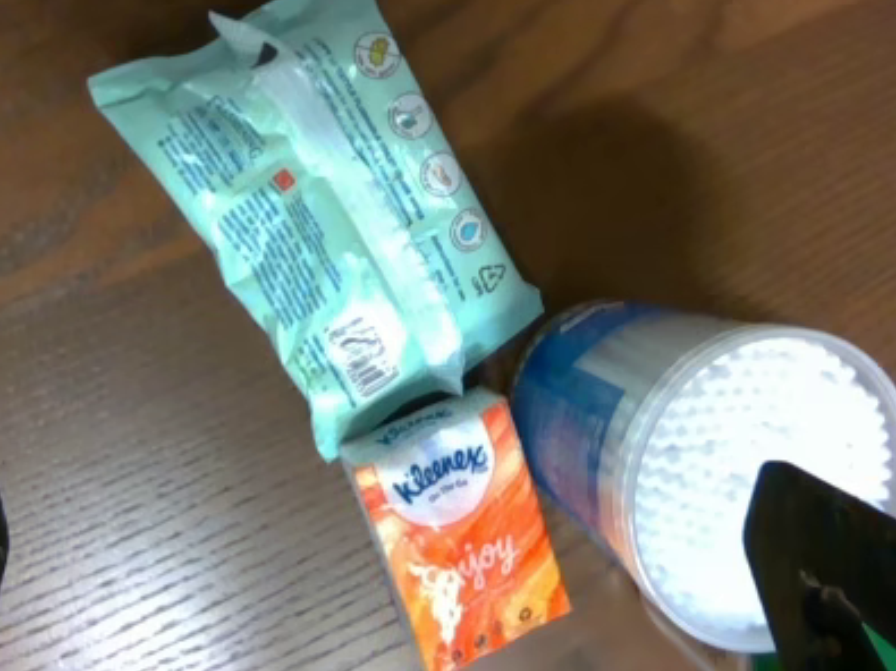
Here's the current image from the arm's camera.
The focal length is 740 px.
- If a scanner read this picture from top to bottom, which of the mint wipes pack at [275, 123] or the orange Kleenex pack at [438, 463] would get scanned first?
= the mint wipes pack
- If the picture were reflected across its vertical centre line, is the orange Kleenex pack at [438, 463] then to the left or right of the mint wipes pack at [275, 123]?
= left
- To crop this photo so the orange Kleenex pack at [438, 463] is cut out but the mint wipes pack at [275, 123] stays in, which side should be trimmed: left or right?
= right
